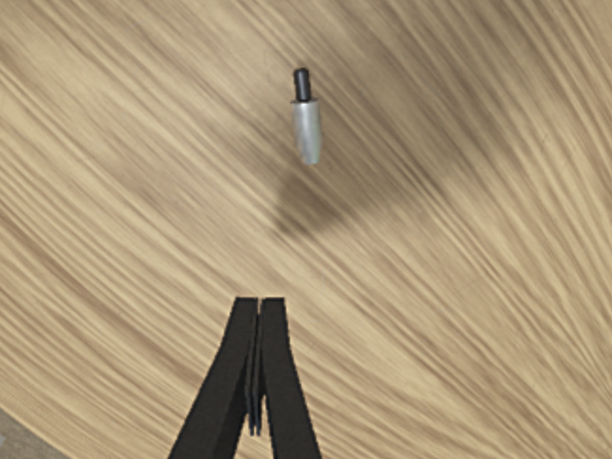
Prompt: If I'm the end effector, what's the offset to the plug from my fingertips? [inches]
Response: 0.6 inches right, 2.0 inches up, 1.7 inches forward.

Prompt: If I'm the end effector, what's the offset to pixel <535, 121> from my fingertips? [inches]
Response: 4.0 inches right, 2.0 inches up, 1.9 inches forward.

